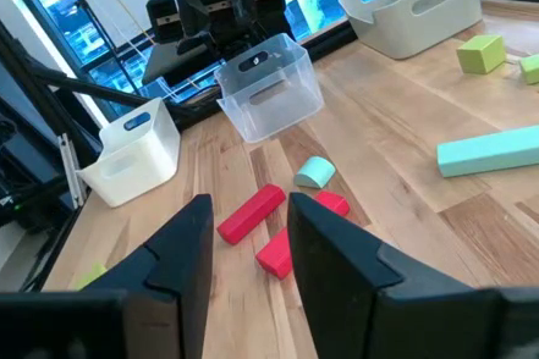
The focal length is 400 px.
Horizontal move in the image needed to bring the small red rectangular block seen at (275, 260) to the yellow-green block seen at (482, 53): right.
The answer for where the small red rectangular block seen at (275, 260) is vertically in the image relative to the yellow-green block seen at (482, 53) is down.
